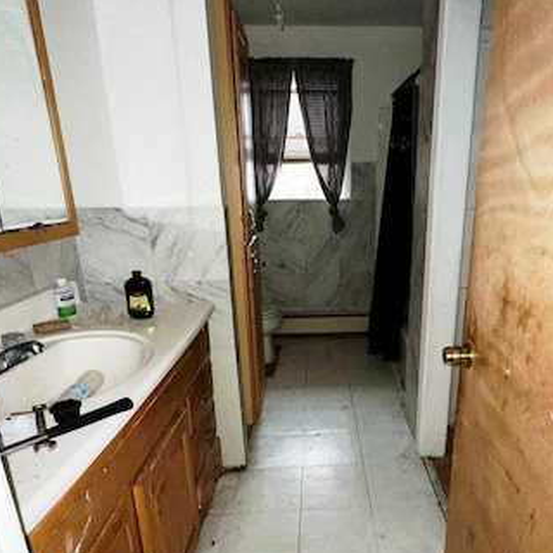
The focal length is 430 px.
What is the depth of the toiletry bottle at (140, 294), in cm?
147.9
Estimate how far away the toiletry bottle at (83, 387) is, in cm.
123.4
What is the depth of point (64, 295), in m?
1.44
